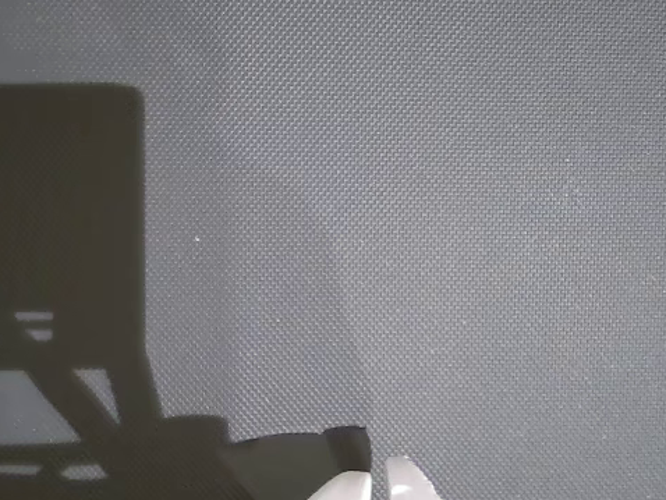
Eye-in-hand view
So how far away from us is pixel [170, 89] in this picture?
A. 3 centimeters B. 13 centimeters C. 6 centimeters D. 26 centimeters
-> B
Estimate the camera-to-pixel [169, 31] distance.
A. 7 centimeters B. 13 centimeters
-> B
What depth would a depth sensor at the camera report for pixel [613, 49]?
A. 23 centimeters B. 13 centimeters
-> B
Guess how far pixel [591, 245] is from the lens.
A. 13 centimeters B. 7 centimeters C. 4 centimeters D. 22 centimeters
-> A
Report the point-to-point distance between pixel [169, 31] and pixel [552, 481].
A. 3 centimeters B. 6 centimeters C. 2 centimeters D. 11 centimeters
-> D
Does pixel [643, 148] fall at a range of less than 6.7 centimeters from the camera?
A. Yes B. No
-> B
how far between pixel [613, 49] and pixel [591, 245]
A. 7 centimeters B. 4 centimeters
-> B
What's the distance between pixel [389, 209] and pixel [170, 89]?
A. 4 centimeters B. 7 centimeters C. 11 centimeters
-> A
